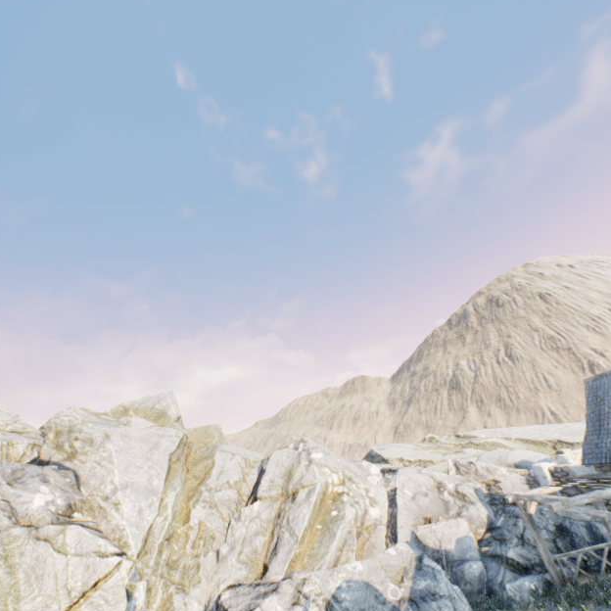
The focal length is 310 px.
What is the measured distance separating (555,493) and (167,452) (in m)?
20.8

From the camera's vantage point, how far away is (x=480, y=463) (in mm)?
19636

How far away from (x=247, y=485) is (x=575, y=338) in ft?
235

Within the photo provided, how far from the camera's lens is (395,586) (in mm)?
11241

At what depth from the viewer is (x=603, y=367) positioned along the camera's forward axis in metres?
52.4

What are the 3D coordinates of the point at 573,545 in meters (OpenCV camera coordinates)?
(10.91, 9.81, 12.80)

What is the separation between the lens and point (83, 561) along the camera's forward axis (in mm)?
11588

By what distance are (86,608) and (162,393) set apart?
38.6 feet

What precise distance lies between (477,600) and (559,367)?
6205cm

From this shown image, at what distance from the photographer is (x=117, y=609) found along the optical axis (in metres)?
11.0

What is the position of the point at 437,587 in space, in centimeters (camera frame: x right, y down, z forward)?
(454, 976, 1087)

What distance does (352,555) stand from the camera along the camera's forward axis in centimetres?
1310

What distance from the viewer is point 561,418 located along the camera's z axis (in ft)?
162

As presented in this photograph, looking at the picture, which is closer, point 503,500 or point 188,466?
point 503,500

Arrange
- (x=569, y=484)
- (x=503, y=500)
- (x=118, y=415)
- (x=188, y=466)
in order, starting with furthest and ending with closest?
(x=118, y=415) > (x=188, y=466) > (x=503, y=500) > (x=569, y=484)

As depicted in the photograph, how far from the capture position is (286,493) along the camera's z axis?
1617 centimetres

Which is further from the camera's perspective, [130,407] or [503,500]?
[130,407]

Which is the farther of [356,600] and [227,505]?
[227,505]

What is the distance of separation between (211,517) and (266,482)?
3058 mm

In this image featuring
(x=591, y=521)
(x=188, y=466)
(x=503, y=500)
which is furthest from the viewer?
(x=188, y=466)

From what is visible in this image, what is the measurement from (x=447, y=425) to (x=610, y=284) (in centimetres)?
5112

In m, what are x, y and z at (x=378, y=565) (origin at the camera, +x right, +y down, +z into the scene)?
(2.79, 9.93, 12.02)

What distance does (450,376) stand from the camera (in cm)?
7896
